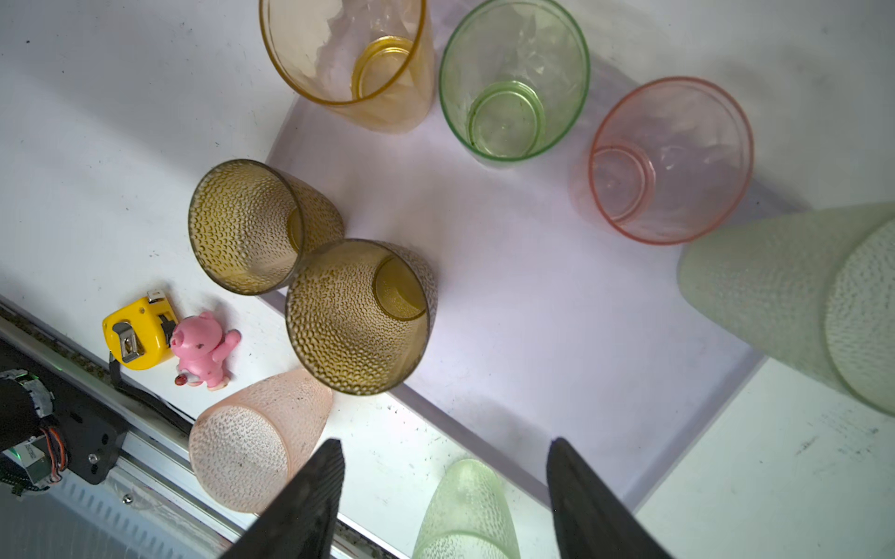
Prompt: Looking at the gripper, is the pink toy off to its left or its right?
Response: Left, that's it.

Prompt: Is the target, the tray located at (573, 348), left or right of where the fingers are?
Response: That's right.

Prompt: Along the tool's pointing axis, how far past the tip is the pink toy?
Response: The pink toy is 5.7 inches ahead.

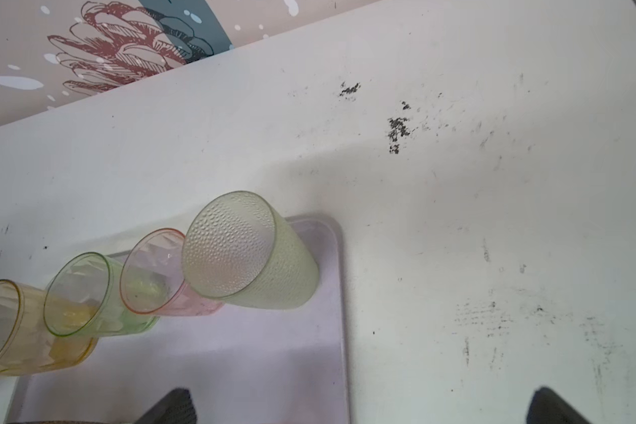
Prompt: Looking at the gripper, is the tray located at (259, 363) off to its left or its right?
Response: Left, that's it.

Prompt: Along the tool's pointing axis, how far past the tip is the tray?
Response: The tray is 6.7 inches ahead.

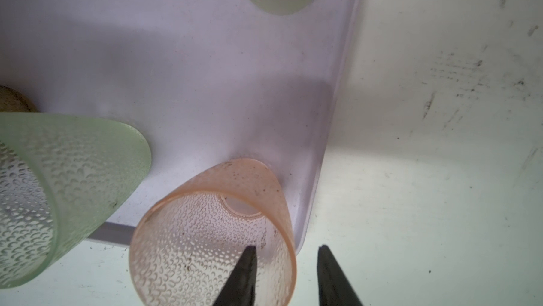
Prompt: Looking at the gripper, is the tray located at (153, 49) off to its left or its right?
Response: Left, that's it.

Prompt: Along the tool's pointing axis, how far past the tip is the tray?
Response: The tray is 3.5 inches ahead.

